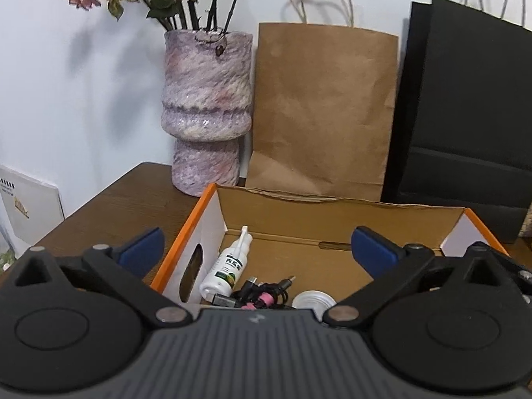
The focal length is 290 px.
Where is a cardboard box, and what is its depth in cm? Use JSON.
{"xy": [338, 215], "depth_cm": 33.4}
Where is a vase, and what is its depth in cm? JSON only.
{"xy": [206, 110], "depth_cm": 37.6}
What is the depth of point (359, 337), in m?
0.05
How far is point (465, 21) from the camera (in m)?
0.28
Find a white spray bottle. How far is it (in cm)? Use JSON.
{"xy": [226, 269], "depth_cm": 26.3}
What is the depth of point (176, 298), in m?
0.20
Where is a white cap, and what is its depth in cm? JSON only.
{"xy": [313, 299], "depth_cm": 24.4}
